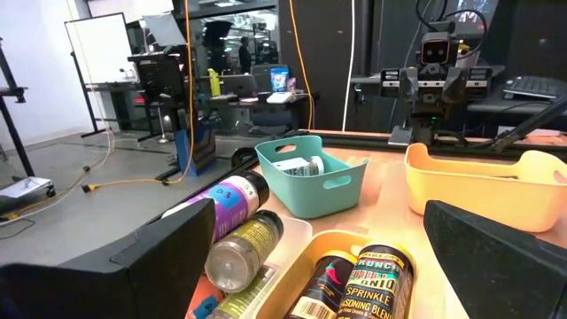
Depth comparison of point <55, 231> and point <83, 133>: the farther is point <83, 133>.
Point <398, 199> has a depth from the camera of 0.49 m.
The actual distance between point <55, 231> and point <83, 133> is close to 2.69 m.
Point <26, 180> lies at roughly 2.77 m from the camera.
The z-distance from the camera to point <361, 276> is 0.23 m.
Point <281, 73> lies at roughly 2.48 m from the camera.
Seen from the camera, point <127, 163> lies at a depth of 3.49 m.
